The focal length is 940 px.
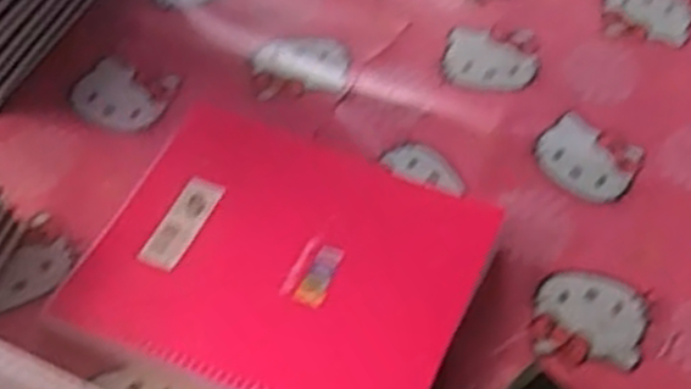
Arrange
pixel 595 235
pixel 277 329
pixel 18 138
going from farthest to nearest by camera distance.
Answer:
pixel 18 138
pixel 595 235
pixel 277 329

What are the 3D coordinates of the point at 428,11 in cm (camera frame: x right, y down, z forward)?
(7.2, -15.8, 81.6)

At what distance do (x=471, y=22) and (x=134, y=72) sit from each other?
28.2 centimetres

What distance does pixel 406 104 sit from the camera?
75.5cm

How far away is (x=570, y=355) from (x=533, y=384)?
0.054 meters

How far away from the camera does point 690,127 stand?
73.4 cm

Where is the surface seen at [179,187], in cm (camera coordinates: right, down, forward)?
(-11.8, -0.5, 68.7)

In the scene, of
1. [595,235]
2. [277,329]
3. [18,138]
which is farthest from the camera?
[18,138]

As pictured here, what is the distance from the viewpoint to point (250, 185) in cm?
68.9

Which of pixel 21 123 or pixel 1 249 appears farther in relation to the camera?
pixel 21 123

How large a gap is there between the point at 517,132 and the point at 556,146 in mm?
33

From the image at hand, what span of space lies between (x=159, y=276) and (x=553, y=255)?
10.85 inches

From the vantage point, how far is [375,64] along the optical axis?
0.784 meters

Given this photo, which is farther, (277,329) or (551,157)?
(551,157)

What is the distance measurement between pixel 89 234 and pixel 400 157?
0.232m

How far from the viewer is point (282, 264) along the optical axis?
0.644 metres

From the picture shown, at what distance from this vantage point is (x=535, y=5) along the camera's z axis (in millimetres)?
814

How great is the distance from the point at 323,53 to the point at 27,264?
28.6 cm

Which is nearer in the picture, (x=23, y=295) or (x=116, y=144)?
(x=23, y=295)

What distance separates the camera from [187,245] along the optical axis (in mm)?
659

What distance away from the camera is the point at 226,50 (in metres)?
0.795

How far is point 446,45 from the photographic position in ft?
2.589

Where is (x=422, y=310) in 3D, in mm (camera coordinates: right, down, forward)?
(51, 77, 619)
